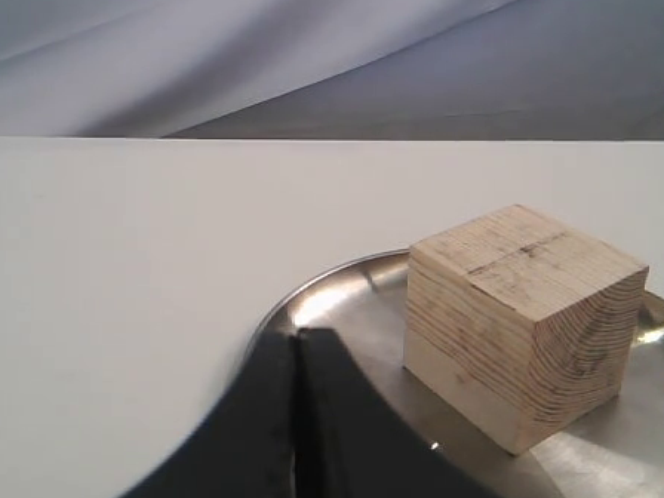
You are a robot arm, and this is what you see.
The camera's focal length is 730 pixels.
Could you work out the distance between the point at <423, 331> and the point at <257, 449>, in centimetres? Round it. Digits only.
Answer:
29
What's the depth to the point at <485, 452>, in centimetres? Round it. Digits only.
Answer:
35
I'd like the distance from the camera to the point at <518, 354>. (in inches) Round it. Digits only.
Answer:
12
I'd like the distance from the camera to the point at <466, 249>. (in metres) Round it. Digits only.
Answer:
0.34
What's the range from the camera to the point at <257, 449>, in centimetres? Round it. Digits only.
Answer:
8
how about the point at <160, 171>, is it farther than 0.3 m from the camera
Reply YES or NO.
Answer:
YES
